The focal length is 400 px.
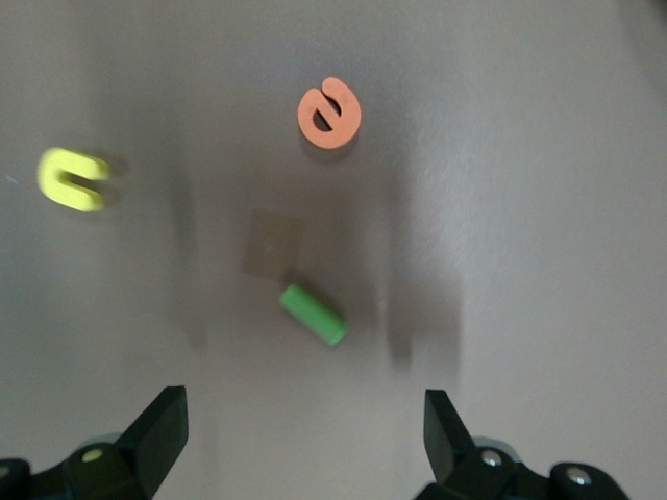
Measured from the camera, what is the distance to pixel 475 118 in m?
0.166

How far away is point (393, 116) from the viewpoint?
6.59 inches

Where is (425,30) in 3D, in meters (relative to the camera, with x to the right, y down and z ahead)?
(0.036, -0.089, 0.161)

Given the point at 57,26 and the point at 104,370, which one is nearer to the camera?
the point at 57,26

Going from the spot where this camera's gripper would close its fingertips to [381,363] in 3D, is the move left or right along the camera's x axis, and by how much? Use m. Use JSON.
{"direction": "right", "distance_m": 0.032}

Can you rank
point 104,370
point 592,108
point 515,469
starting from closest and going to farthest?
point 515,469 < point 592,108 < point 104,370

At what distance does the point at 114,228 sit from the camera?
18.2cm

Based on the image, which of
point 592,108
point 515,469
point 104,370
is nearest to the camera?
point 515,469

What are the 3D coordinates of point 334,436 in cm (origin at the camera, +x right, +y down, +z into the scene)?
(-0.1, 9.0, 19.5)

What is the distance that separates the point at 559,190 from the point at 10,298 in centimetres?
25.5

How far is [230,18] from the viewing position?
0.538ft

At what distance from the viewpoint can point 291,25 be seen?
0.163 m

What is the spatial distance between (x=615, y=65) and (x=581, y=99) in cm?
1.8

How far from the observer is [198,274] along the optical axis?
18.4 cm

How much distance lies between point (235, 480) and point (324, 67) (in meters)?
0.201

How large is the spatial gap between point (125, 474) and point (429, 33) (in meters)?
0.180

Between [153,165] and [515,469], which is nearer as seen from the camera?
[515,469]

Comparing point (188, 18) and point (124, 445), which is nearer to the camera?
point (124, 445)

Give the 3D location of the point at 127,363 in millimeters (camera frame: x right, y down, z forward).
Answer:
(-101, 54, 194)

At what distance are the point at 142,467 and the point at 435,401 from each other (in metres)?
0.092

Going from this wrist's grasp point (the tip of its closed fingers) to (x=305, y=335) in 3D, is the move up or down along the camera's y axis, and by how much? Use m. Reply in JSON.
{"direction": "up", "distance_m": 0.021}

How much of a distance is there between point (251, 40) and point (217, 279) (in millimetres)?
104

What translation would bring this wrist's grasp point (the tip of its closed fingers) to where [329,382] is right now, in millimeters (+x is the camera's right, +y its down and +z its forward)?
(8, 2, 26)

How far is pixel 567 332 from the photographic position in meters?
0.179

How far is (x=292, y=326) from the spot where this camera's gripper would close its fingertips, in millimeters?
35

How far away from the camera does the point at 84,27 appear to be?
0.550 ft

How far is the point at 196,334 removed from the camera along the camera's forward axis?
0.621 ft
